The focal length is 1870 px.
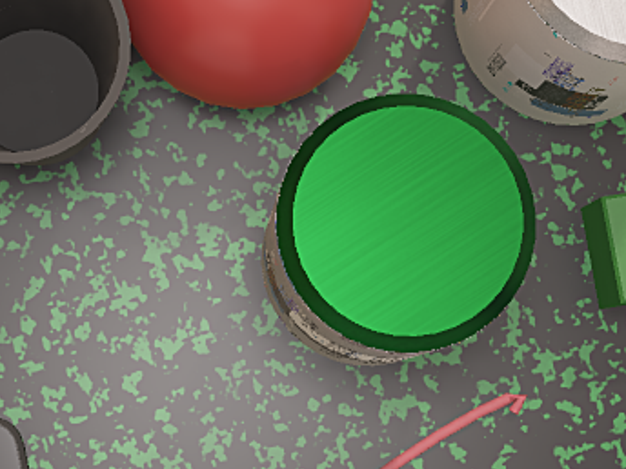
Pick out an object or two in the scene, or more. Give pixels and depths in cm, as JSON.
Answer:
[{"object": "can", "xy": [397, 231], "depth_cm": 46.8}]

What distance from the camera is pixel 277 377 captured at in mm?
584

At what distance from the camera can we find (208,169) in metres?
0.589

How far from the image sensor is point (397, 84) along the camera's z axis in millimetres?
596

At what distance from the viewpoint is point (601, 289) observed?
0.584 metres

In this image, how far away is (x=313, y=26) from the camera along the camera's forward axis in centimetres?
53.2

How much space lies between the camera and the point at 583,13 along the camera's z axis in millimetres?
489
